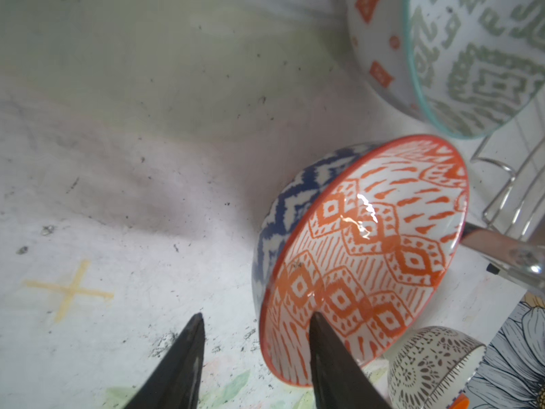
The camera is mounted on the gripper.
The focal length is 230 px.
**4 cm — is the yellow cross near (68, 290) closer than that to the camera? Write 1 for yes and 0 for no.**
0

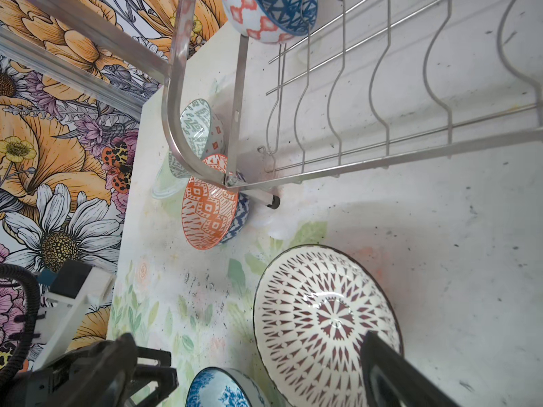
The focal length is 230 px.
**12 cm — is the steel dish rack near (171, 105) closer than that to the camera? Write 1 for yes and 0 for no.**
0

